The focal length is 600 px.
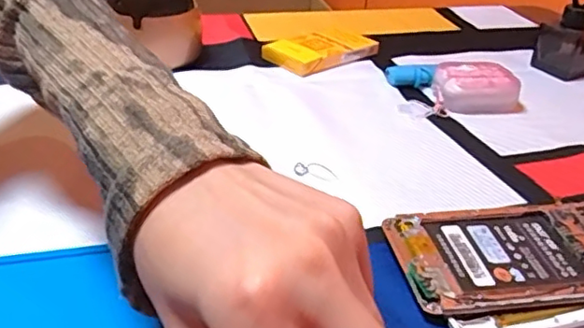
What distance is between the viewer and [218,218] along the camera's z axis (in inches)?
7.44

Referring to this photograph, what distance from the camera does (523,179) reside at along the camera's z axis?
0.405m

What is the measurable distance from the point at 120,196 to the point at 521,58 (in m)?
0.500

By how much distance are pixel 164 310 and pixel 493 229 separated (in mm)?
210

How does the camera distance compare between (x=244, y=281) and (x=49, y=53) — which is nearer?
(x=244, y=281)

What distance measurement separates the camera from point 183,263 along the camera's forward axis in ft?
0.601

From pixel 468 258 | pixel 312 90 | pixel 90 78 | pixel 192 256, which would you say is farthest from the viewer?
pixel 312 90

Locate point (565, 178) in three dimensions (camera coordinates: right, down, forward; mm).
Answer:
(191, 10, 423)

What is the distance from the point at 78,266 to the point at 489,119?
1.105ft

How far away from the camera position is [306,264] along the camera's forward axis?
0.168 meters

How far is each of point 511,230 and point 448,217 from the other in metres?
0.035

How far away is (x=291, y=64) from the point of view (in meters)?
0.542

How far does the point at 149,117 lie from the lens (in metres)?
0.225

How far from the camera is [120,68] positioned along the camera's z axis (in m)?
0.249

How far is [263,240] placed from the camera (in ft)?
0.575

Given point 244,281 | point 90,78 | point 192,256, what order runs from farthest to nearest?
point 90,78 → point 192,256 → point 244,281

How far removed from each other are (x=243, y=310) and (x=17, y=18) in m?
0.215

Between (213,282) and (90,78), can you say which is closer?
(213,282)

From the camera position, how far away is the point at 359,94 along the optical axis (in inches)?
20.28

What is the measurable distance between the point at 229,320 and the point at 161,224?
4.9 cm

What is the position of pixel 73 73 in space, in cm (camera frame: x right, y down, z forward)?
(-9.1, -3.8, 25.1)

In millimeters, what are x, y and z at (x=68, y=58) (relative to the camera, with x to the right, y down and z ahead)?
(-96, -45, 258)

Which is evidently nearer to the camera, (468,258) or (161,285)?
(161,285)
